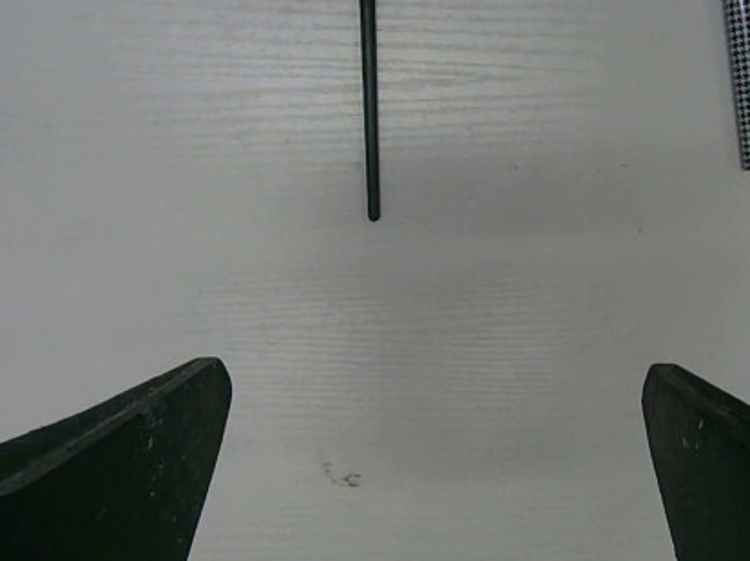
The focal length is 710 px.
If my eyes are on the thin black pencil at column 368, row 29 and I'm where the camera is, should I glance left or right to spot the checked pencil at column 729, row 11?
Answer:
right
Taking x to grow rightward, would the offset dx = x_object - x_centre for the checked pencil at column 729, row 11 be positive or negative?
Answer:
positive
